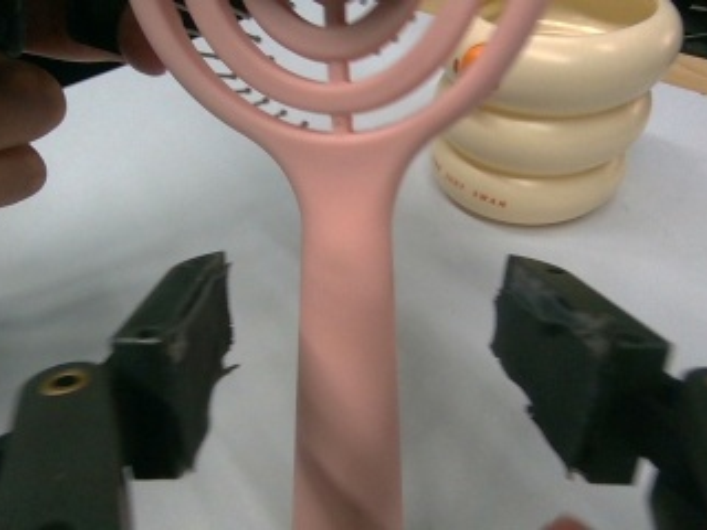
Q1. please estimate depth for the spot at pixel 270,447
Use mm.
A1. 187

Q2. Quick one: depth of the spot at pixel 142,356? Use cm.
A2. 6.9

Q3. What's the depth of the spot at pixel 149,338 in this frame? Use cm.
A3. 6.9

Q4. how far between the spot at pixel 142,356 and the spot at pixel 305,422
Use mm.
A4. 53

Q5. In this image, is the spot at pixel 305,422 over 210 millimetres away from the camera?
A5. No.

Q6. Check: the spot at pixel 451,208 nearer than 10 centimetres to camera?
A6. No.

